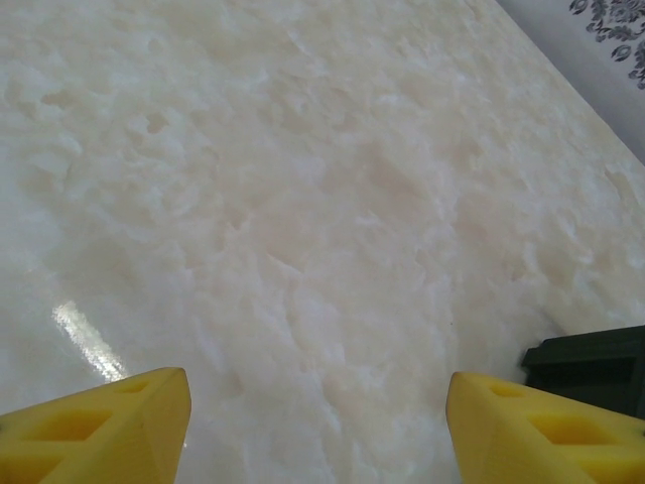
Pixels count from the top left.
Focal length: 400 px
What's the horizontal offset of the black bin at (590,366) from the tool tip in this view?
Answer: right 5.8 inches
How far should the end effector advance along its axis to be level with the black bin at (590,366)?
Answer: 3.7 inches
